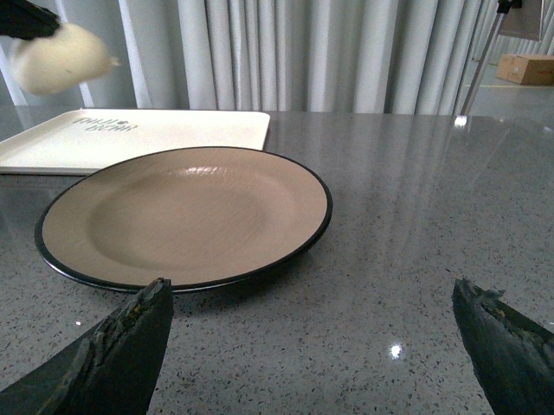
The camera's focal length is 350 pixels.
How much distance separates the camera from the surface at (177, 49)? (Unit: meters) 0.677 meters.
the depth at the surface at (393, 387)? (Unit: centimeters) 18.9 centimeters.
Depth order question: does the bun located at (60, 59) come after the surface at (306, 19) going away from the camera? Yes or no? No.
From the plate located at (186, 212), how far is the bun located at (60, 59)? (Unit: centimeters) 15.6 centimeters.
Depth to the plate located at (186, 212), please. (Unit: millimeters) 318 millimeters.
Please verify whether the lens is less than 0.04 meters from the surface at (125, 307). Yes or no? No.
